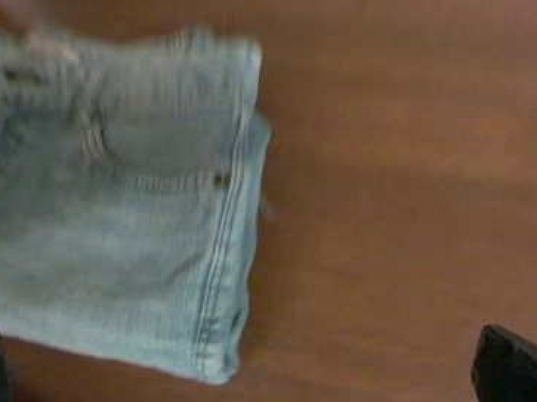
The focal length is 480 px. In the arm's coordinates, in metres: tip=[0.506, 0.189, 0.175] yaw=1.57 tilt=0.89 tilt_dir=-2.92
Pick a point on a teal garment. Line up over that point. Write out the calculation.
Teal garment: pixel (71, 241)
Spot straight below the gripper: (333, 376)
Error right in the picture ≈ -0.150 m
Error up in the picture ≈ 0.076 m
Picture right, in the arm's axes = (cos(yaw), sin(yaw)) = (cos(1.57), sin(1.57)) = (0.001, 1.000)
Picture up, in the arm's axes = (-sin(yaw), cos(yaw)) = (-1.000, 0.001)
Move = error right × picture right + error up × picture up = -0.150 × (0.001, 1.000) + 0.076 × (-1.000, 0.001) = (-0.076, -0.150) m
Target = tip + move = (0.506, 0.189) + (-0.076, -0.150) = (0.430, 0.039) m
Length of the move = √((-0.076)² + (-0.150)²) = 0.168 m
Lined up before the move (within 0.02 m)? 0.168 ≥ 0.02, so no
